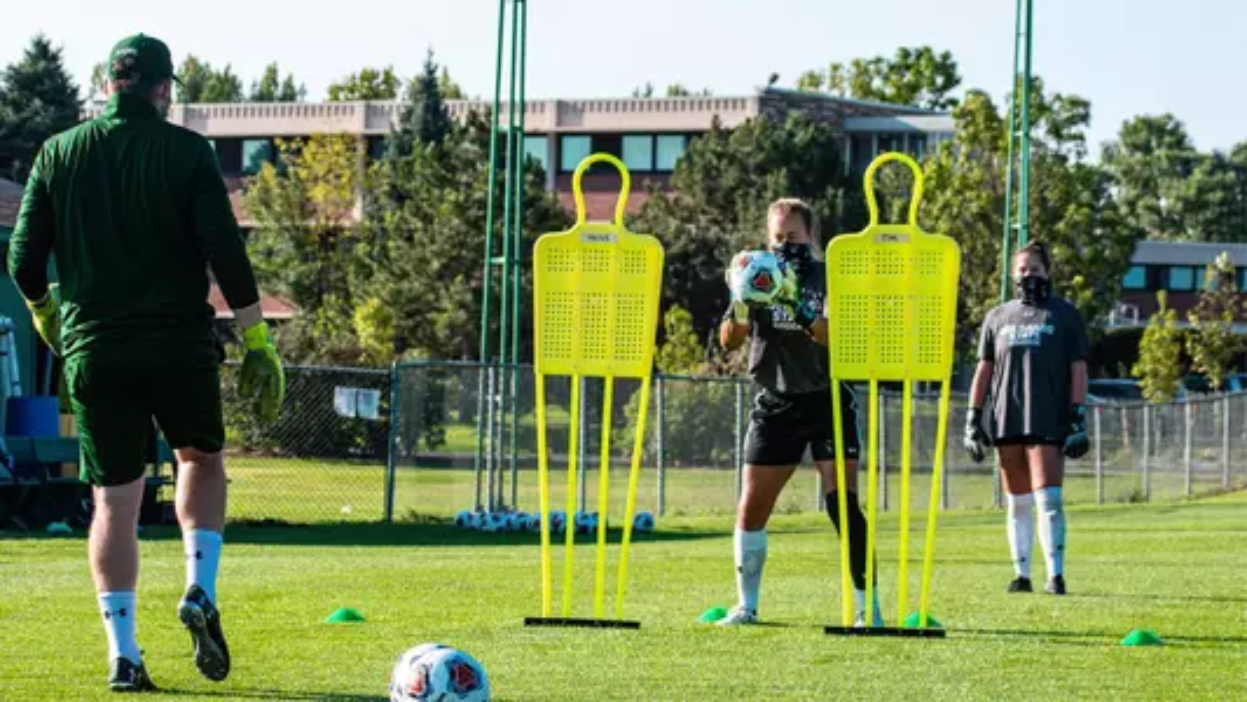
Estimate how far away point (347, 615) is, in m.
11.195
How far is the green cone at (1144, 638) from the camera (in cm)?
1043.8
